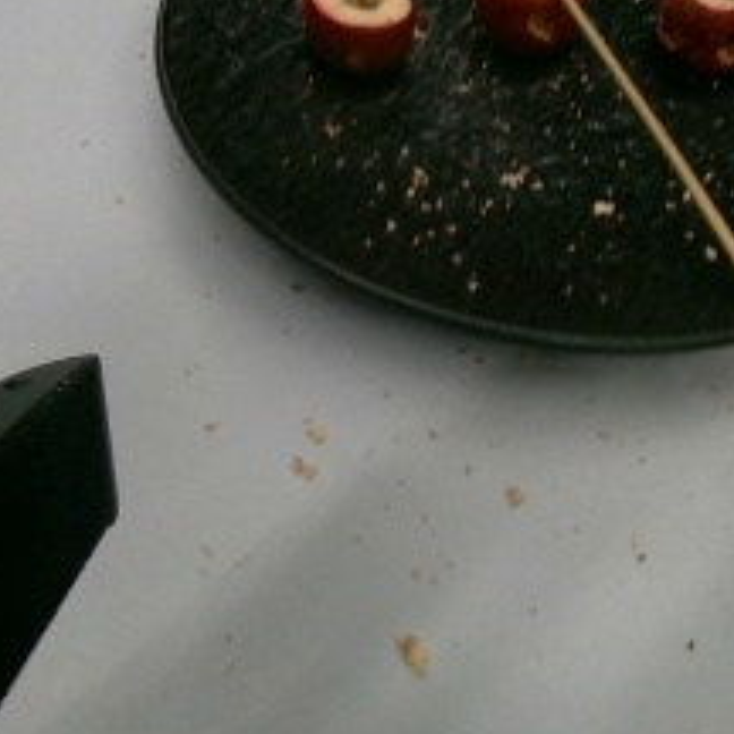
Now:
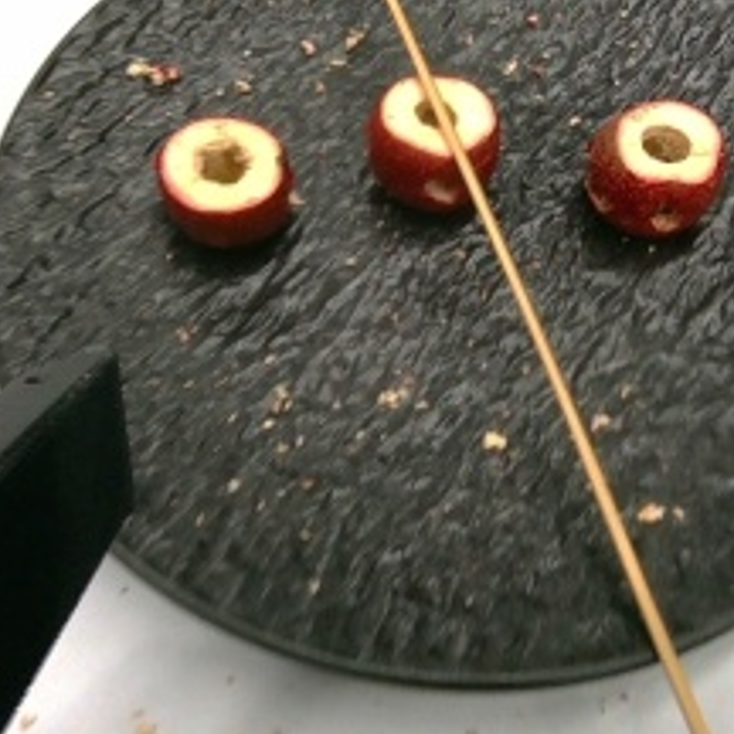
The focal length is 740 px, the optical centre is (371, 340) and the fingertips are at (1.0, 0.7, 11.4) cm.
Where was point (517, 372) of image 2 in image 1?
[614, 166]
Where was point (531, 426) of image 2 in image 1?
[633, 199]
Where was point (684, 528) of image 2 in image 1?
out of view
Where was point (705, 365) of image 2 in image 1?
out of view
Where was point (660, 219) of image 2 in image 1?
[724, 51]
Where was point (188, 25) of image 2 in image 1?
out of view
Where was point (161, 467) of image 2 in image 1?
[326, 211]
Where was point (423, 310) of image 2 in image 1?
[529, 124]
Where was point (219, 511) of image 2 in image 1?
[382, 240]
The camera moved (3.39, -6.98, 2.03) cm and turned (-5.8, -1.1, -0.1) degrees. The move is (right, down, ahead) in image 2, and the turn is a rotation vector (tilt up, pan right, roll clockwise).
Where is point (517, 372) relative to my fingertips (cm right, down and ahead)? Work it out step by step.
Match in image 1: (614, 166)
Lens distortion: small
Without the rotation = (614, 166) rotated by (5.8, 1.1, 0.1) degrees = (638, 84)
Parallax in y = 84 − 372 = -288 px
Pixels from centre = 84 − 340 = -256 px
Depth = (focal length × move down − pixels from centre × move ahead) / parallax = (740 × (-6.98) − (-256) × 2.03) / (-288) = (-5165.2 − (-519.68)) / (-288) = -4645.52 / (-288) = 16.1 cm
Right of the camera = (x − centre x) × depth / focal length = (517 − 371) × 16.1 / 740 = 3.2 cm
Down from the camera = (y − centre y) × depth / focal length = (372 − 340) × 16.1 / 740 = 0.7 cm
From the fingertips = (right, down, depth) − fingertips = (3.2, 0.7, 16.1) − (1.0, 0.7, 11.4) = (2.2, 0.0, 4.7) cm
Is that point where the fingertips would close? no
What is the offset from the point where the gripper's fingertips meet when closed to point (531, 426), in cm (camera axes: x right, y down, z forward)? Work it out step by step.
Match in image 1: (633, 199)
Lens distortion: small
Without the rotation = (633, 199) rotated by (5.8, 1.1, 0.1) degrees = (656, 119)
Parallax in y = 119 − 426 = -307 px
Pixels from centre = 119 − 340 = -221 px
Depth = (focal length × move down − pixels from centre × move ahead) / parallax = (740 × (-6.98) − (-221) × 2.03) / (-307) = (-5165.2 − (-448.63)) / (-307) = -4716.57 / (-307) = 15.4 cm
Right of the camera = (x − centre x) × depth / focal length = (531 − 371) × 15.4 / 740 = 3.3 cm
Down from the camera = (y − centre y) × depth / focal length = (426 − 340) × 15.4 / 740 = 1.8 cm
From the fingertips = (right, down, depth) − fingertips = (3.3, 1.8, 15.4) − (1.0, 0.7, 11.4) = (2.3, 1.1, 4.0) cm
Is that point where the fingertips would close? no
